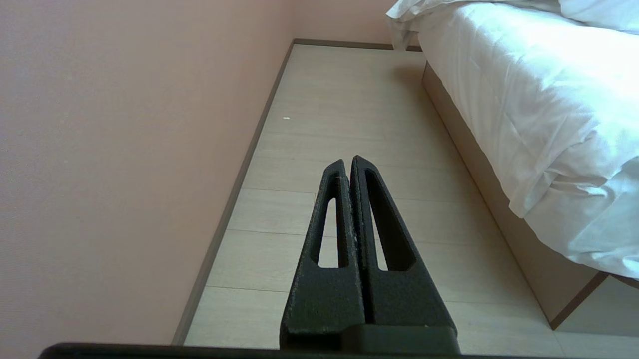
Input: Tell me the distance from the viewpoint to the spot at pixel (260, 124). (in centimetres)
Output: around 141.8 centimetres
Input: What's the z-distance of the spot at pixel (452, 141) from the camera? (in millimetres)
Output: around 1449 millimetres
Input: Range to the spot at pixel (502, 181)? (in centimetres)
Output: around 70.7 centimetres
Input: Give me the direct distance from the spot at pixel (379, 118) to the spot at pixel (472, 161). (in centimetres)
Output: around 50.4 centimetres
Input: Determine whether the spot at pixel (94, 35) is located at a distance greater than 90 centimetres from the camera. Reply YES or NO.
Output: NO
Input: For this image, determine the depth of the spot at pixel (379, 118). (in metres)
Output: around 1.583 metres
